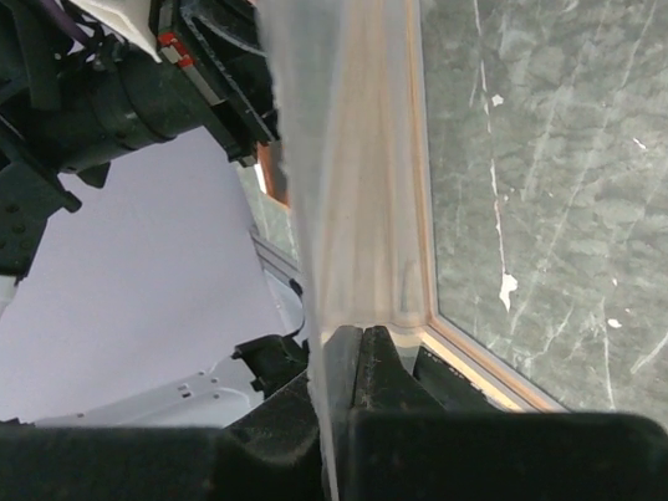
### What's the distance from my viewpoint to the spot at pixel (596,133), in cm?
25.0cm or so.

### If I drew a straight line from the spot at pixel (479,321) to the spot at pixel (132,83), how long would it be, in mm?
Around 287mm, point to point.

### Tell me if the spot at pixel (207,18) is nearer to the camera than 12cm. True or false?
False.

